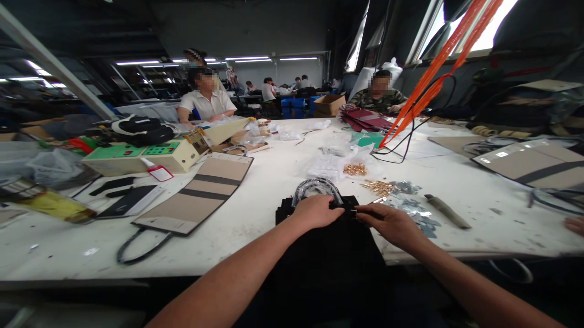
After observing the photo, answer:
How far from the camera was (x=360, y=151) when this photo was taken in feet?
2.363

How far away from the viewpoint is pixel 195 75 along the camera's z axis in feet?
4.269

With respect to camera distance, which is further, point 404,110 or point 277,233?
point 404,110

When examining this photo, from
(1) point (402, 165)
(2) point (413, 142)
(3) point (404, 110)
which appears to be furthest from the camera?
(2) point (413, 142)

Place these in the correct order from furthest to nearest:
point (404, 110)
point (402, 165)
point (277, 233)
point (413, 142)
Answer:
point (413, 142) → point (402, 165) → point (404, 110) → point (277, 233)

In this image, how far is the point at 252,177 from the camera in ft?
2.205

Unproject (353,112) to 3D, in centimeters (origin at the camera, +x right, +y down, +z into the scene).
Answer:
(50.2, -62.1, 129.0)

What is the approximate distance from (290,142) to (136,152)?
0.798 metres

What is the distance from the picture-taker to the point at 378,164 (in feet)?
2.370

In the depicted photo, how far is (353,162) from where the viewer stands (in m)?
0.734

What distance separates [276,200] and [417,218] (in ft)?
1.515

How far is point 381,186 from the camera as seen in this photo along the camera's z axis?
0.571 metres

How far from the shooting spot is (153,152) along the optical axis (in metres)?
0.680

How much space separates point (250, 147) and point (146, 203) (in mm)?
536

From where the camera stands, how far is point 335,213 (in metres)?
0.320

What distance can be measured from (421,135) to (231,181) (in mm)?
1381

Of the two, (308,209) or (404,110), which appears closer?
(308,209)

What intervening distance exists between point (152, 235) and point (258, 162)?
51.8 cm

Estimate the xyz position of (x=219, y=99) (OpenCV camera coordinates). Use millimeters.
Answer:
(-924, -1030, 1706)

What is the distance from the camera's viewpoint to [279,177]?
0.668 m

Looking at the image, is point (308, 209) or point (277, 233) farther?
point (308, 209)

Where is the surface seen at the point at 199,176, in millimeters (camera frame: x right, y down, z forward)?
(-451, 75, 662)

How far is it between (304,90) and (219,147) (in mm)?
4423
